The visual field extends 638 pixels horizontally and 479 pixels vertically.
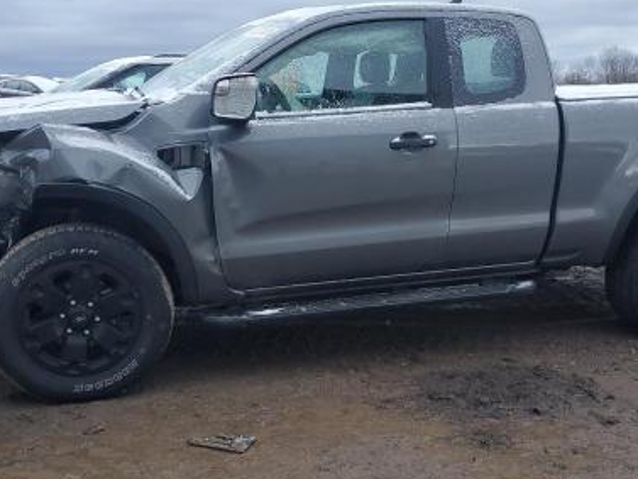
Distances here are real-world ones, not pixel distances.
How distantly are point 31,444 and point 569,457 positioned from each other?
2.32 metres

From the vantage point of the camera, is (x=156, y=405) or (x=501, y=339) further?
(x=501, y=339)

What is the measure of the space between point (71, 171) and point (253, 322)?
1.16 metres

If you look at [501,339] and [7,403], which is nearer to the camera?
[7,403]

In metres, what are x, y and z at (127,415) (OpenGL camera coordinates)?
(-0.90, -0.83, -4.66)

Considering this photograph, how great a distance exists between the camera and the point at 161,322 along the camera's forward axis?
480 cm

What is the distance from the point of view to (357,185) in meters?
5.07

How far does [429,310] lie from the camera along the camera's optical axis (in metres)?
6.63

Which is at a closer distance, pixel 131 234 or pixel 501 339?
pixel 131 234

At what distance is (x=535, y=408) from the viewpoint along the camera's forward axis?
4711 millimetres

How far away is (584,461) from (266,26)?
2.87 m

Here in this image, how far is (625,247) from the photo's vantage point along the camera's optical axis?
230 inches

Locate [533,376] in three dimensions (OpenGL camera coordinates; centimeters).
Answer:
(116, -74, -520)

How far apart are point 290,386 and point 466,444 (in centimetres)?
115

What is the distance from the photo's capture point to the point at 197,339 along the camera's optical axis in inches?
235

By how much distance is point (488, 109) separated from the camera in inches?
209

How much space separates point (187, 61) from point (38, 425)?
89.5 inches

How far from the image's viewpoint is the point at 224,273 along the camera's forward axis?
4977 mm

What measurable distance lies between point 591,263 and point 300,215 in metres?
1.89

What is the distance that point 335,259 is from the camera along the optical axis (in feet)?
16.8

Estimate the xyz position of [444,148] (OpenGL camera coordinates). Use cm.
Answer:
(67, 49, -519)
